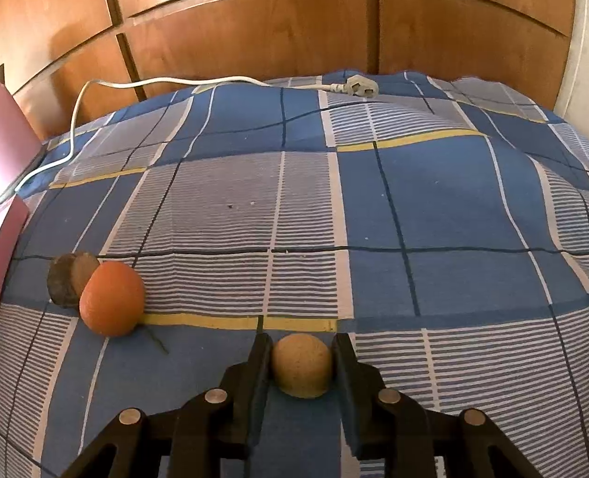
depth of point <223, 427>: 6.6 centimeters.
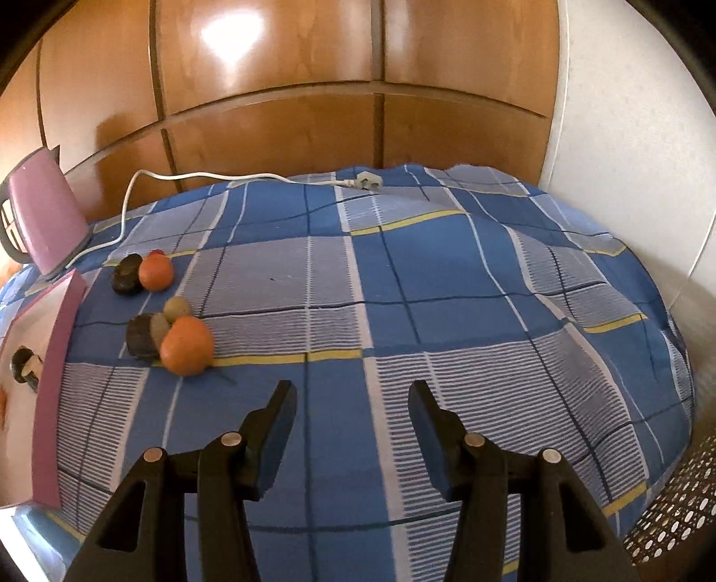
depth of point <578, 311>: 20.7 centimeters.
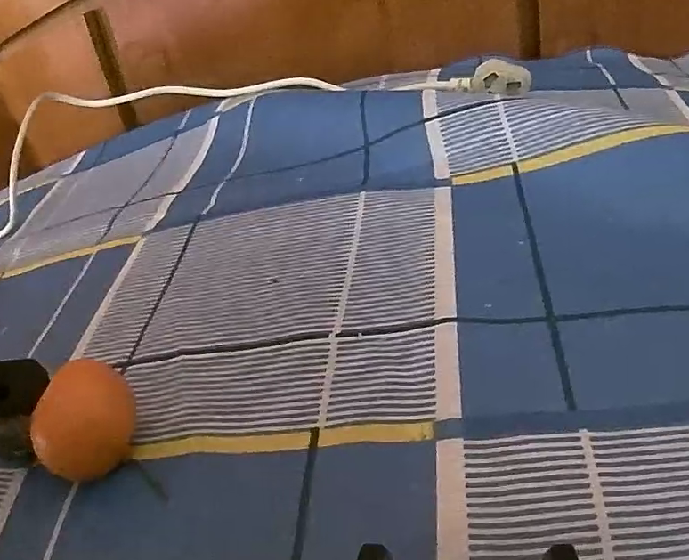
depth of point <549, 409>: 15.0 centimeters.
